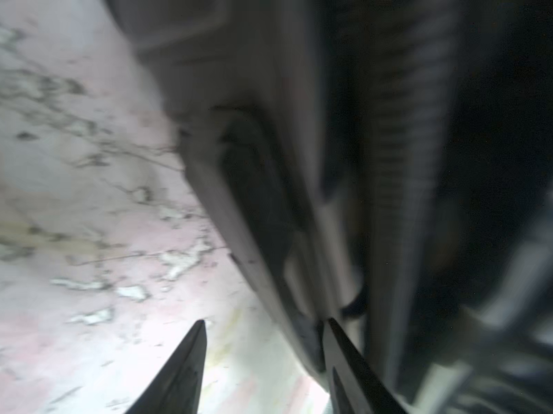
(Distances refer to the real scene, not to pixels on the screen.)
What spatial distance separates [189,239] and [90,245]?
0.051 metres

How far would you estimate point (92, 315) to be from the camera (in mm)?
110

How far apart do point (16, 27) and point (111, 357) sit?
0.142 m

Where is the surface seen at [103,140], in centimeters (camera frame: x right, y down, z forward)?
(-7.4, -2.7, 9.6)

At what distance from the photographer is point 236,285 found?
0.192 metres

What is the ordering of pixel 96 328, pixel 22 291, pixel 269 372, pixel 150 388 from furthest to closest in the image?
pixel 269 372 > pixel 96 328 > pixel 22 291 > pixel 150 388

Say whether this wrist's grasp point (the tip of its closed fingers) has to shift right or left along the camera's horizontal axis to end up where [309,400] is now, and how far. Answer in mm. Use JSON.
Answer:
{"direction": "right", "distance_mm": 67}

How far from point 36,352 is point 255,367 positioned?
0.680 feet

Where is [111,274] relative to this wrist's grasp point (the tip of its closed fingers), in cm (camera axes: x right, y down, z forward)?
(-7.8, -1.7, 1.6)

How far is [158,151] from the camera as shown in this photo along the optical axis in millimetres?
115

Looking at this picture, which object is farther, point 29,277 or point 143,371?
point 143,371

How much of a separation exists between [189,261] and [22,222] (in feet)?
0.265

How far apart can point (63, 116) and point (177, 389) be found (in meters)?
0.099

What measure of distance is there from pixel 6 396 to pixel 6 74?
4.63 inches

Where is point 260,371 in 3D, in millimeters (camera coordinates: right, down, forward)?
(-19, 175, 267)

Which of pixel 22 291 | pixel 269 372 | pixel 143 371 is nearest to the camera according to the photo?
pixel 22 291

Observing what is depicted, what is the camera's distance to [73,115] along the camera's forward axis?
8.6 centimetres

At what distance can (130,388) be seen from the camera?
0.454 feet

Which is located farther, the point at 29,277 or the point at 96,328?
the point at 96,328

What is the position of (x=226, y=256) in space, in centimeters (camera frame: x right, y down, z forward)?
(-3.8, 3.4, 17.4)

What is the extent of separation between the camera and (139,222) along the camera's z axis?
0.117m

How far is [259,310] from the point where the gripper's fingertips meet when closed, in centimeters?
14.3

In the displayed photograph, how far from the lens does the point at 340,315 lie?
0.327ft

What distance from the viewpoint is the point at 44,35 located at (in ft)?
0.245

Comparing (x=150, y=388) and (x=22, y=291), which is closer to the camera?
(x=150, y=388)

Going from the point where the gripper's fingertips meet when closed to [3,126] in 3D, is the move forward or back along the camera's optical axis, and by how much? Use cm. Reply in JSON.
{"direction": "back", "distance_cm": 2.3}

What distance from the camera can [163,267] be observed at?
0.440ft
